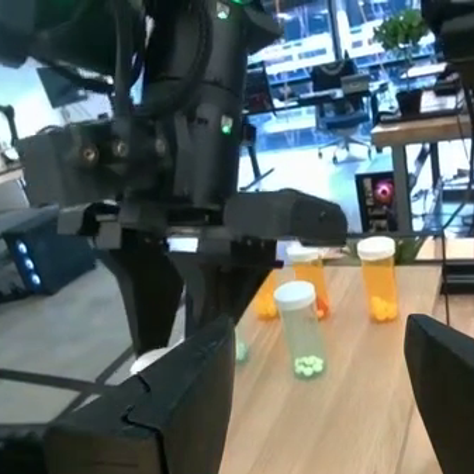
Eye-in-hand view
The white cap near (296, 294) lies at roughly 283 mm from the camera.
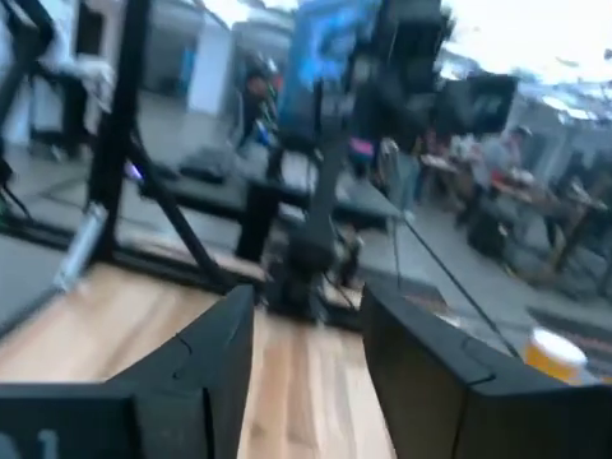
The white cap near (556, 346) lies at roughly 399 mm from the camera.
